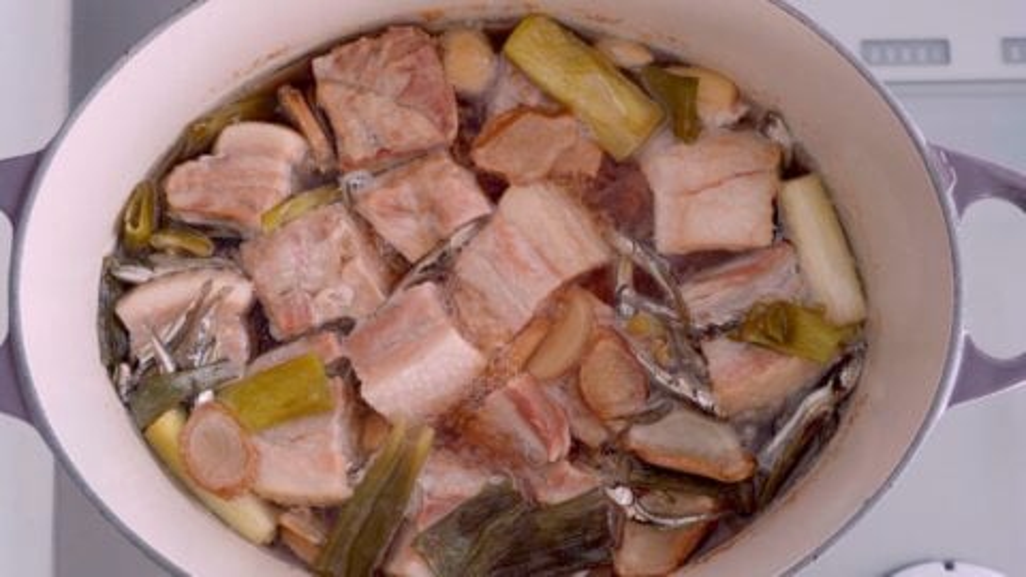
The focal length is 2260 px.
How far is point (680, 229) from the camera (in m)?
0.64
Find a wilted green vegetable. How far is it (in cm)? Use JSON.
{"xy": [584, 84], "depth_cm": 63.9}
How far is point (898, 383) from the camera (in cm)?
61.3
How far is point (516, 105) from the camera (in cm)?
64.1
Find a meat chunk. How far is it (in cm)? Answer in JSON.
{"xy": [522, 261], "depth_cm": 62.6}
